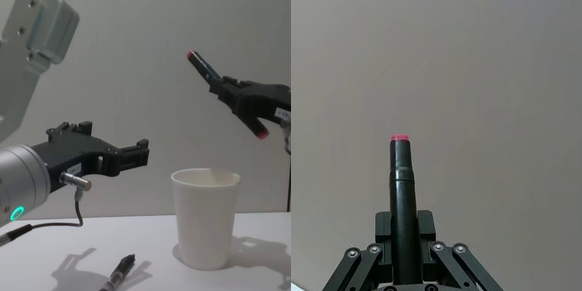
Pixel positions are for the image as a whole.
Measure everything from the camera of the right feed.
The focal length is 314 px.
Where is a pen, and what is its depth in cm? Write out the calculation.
Pixel: (400, 190)
Edges: (390, 210), (416, 209)
Apparent size = sqrt((416 - 390)^2 + (210 - 209)^2) = 26 px
Physical size ≈ 1.2 cm
Depth = focal length * physical size / apparent size = 314 * 1.2 / 26 = 14.5 cm
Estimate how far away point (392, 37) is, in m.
0.332
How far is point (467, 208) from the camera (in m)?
0.307
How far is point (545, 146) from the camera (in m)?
0.260
